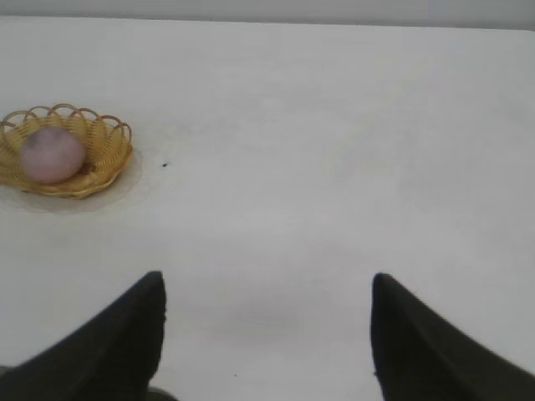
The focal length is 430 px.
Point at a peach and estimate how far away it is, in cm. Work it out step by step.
Pixel: (52, 154)
Endpoints: (28, 178), (72, 134)
Span in pixels = sqrt((72 - 28)^2 + (178 - 134)^2) = 62 px
Actual span: about 5.6 cm
Distance = focal length * actual span / span in pixels = 430 * 5.6 / 62 = 38.8 cm
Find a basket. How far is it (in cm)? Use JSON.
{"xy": [109, 154], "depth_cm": 42.9}
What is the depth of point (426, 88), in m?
0.510
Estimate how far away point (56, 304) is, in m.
0.340
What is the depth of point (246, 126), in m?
0.469
